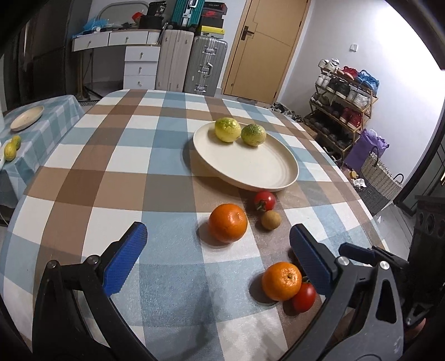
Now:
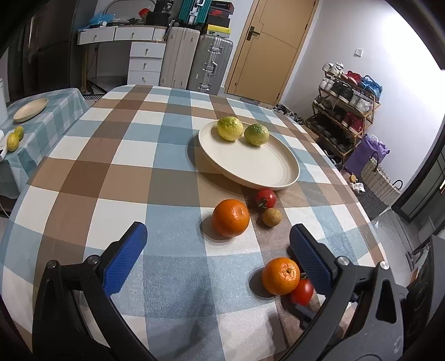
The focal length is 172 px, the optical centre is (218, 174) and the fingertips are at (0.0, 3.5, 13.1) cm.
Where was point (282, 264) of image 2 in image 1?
[283, 269]
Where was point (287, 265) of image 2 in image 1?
[287, 270]
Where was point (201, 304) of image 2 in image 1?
[199, 312]
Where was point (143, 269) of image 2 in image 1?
[139, 278]
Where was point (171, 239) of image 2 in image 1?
[167, 247]
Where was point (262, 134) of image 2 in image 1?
[258, 134]
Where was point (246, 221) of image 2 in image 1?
[243, 226]
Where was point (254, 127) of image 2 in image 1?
[250, 127]
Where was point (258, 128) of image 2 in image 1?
[255, 128]
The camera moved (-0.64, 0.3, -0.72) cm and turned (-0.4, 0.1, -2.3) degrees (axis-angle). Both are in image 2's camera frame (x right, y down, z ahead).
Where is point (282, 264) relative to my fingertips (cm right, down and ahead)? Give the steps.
Same point in image 1: (283, 269)
Lens distortion: too large to triangulate
Depth ≈ 15.0 cm
Right of the camera ≈ 6.7 cm
Down from the camera ≈ 9.3 cm
From the fingertips = (right, down, depth) - fingertips = (6.7, 9.3, 15.0) - (0.0, 3.5, 13.1) = (6.7, 5.8, 1.9) cm
Is that point where the fingertips would close? no
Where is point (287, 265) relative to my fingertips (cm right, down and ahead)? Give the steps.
Same point in image 1: (287, 270)
Lens distortion: too large to triangulate
Depth ≈ 14.8 cm
Right of the camera ≈ 7.1 cm
Down from the camera ≈ 9.4 cm
From the fingertips = (right, down, depth) - fingertips = (7.1, 9.4, 14.8) - (0.0, 3.5, 13.1) = (7.1, 5.9, 1.7) cm
Is that point where the fingertips would close? no
